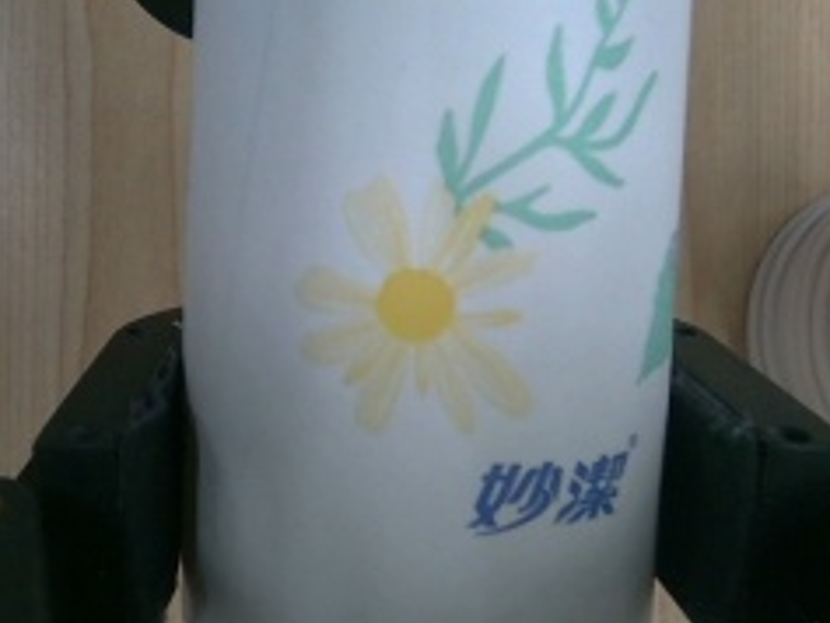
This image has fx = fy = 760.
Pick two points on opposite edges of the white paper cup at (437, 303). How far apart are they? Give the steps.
Real size ≈ 4.7 cm
Endpoints: (186, 295), (669, 311)
Apparent size = √((669 − 186)² + (311 − 295)²) = 483 px
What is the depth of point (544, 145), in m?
0.063
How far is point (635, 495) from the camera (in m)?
0.074
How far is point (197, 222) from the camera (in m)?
0.074
